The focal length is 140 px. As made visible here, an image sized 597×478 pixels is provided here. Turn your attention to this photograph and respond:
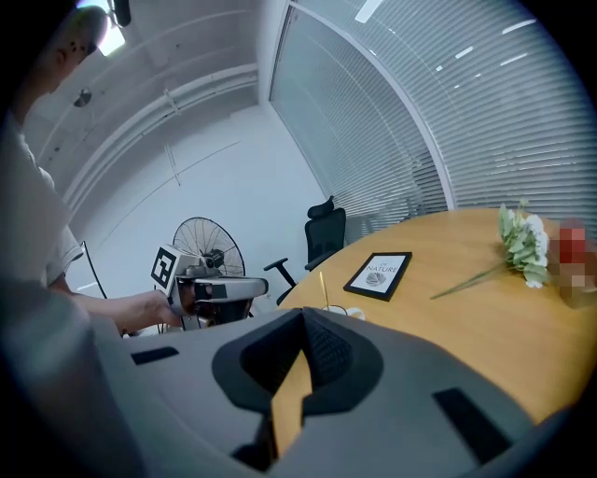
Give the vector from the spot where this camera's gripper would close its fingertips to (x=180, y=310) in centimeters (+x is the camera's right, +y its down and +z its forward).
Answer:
(-17.0, 5.2, 5.1)

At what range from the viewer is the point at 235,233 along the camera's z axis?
1.430 meters

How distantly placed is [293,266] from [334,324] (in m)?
1.503

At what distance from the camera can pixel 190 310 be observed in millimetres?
169

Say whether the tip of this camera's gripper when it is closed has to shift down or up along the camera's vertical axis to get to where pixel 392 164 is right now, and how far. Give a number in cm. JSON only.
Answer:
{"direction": "up", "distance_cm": 47.0}

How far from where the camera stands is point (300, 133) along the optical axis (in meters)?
1.201

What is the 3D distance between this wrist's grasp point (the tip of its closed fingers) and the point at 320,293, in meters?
0.402

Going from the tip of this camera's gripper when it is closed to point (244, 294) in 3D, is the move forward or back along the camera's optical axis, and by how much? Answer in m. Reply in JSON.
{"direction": "forward", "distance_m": 0.080}

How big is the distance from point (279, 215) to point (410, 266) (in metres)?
1.316

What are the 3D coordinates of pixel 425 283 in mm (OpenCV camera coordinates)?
(300, 106, 266)

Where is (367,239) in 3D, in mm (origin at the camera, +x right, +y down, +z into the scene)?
(341, 1, 678)

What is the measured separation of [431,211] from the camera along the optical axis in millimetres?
578

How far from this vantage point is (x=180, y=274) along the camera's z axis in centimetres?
17.0

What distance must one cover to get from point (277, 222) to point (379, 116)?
1.250 m

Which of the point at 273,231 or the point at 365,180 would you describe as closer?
the point at 365,180

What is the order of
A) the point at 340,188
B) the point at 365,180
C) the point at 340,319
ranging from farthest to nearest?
the point at 340,188 → the point at 365,180 → the point at 340,319

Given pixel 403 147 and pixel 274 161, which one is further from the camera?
pixel 274 161

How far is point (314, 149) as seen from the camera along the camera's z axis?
117.6 cm

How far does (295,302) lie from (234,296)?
1.191 feet

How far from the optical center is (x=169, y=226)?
127.0 cm

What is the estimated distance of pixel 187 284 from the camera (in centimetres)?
17.6

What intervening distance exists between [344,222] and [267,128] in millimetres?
1462

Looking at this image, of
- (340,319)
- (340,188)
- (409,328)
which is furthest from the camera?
(340,188)

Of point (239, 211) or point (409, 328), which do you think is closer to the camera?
point (409, 328)

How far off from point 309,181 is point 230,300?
1487 millimetres

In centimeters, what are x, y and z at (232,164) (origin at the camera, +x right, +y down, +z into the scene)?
(-76.3, -83.5, 138.6)

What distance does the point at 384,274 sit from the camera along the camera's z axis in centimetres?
37.3
